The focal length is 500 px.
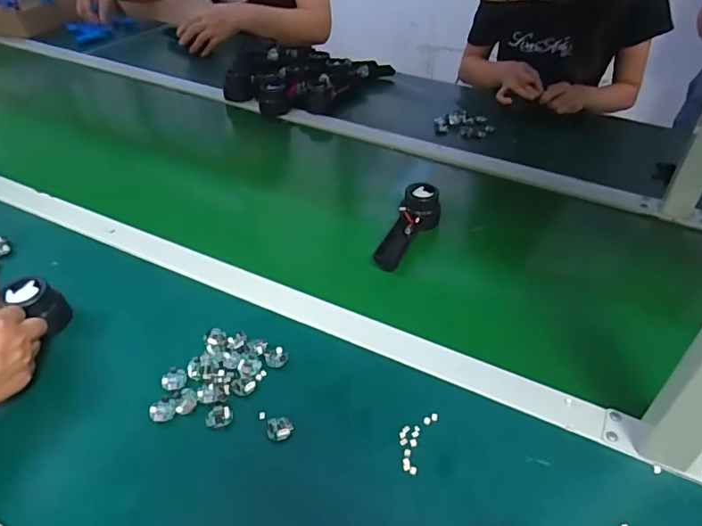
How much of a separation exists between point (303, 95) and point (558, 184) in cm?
50.5

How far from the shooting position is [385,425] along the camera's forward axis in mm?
484

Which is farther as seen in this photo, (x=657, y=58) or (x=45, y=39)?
(x=657, y=58)

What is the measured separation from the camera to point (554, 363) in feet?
4.13

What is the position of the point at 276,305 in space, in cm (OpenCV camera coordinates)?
(-8.9, 5.1, 61.1)

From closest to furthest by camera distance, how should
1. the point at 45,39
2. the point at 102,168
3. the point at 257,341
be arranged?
the point at 257,341 < the point at 45,39 < the point at 102,168

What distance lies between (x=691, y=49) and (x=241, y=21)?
1.27m

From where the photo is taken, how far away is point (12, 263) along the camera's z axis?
0.67 metres

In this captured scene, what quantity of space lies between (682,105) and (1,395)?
1782 mm

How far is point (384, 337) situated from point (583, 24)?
28.92 inches

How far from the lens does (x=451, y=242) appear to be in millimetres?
1457

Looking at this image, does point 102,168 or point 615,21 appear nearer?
point 615,21

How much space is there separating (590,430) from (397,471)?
0.19m

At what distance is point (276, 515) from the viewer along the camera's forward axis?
42.9 centimetres

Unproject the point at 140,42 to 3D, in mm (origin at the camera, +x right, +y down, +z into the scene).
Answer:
(-514, -541, 1270)

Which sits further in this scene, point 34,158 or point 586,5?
point 34,158

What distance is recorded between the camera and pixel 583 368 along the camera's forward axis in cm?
116.2

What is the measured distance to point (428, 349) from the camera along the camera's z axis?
55.1 centimetres

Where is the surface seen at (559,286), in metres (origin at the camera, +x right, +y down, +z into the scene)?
(0.498, 0.057, 1.174)

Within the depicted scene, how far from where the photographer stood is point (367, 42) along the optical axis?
6.794ft

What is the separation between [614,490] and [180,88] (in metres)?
1.15

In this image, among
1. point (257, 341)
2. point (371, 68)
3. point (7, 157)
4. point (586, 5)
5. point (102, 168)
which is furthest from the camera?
point (102, 168)

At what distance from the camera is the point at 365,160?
1.89 meters
